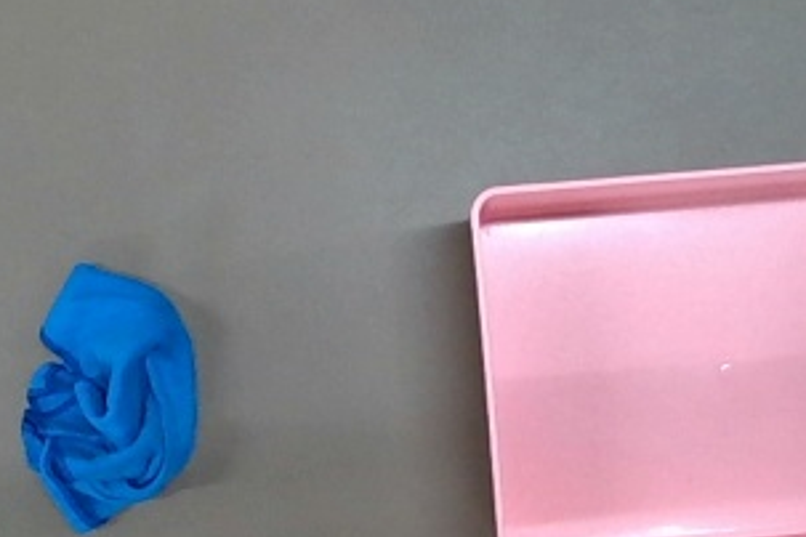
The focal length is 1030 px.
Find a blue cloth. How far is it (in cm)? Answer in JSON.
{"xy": [113, 408], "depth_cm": 59.5}
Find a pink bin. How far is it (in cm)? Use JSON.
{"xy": [786, 381], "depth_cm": 64.1}
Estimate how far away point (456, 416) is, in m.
0.647
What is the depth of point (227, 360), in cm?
64.6
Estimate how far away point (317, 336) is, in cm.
64.3
